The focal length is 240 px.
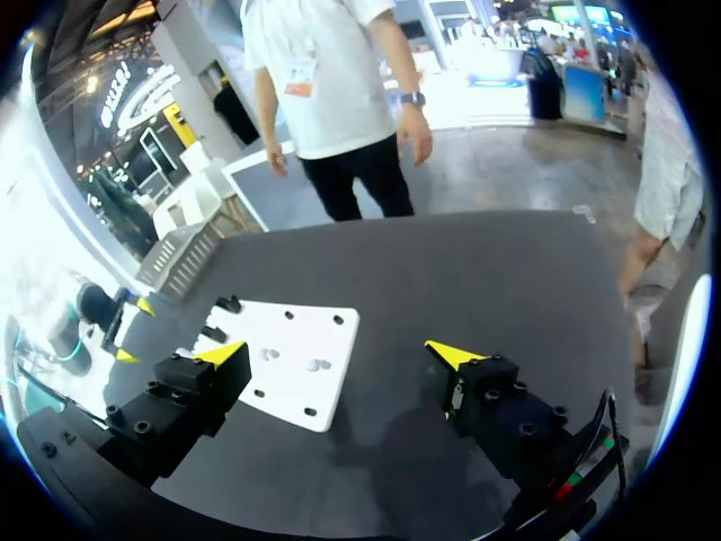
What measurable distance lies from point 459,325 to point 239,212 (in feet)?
8.234

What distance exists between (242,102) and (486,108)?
9.818 ft

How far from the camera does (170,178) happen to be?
4077mm

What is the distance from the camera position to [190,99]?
213.2 cm

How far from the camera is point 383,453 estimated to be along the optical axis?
0.179 meters

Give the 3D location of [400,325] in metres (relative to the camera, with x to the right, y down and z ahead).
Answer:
(0.064, 0.074, 0.271)

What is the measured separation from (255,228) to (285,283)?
2.010m

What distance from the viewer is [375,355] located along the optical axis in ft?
0.845

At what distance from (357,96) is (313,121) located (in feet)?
0.502

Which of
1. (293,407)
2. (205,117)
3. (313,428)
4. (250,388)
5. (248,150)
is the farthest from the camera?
(205,117)

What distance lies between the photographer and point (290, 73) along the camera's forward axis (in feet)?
1.704

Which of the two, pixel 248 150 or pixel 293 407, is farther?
pixel 248 150

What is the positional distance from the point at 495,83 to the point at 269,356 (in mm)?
3627

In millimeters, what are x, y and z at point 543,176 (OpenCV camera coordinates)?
(1445, -635, 1215)

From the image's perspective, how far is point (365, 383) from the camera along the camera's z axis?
239 mm

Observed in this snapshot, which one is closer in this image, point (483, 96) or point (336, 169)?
point (336, 169)

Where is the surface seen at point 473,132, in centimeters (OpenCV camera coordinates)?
(130.7, -134.2, 193.0)

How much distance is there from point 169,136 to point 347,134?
5492mm

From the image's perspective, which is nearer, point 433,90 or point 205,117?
point 433,90

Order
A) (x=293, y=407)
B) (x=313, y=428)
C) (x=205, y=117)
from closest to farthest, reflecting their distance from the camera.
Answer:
(x=313, y=428)
(x=293, y=407)
(x=205, y=117)

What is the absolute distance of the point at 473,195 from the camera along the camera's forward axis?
4.521ft

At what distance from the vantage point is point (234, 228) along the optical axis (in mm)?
2363

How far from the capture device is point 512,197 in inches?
48.43
